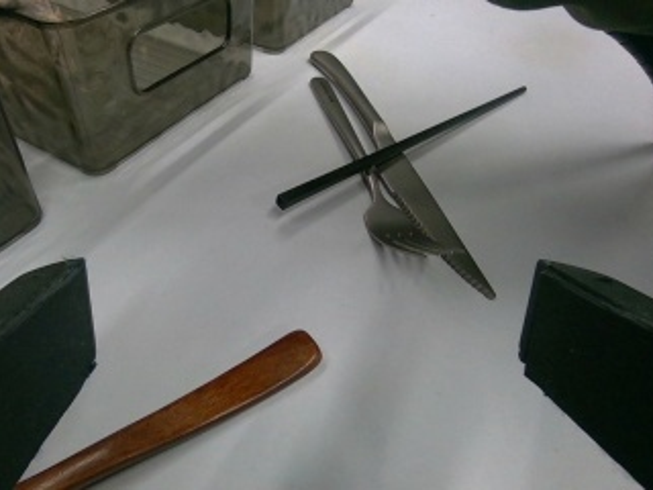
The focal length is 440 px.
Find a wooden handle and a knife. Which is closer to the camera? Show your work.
Wooden handle: pixel (272, 370), depth ≈ 15.8 cm
Knife: pixel (409, 192), depth ≈ 23.2 cm
Compare the depths: 15.8 < 23.2
Closer: wooden handle
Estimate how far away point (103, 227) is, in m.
0.207
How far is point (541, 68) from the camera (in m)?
0.348
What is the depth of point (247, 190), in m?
0.230
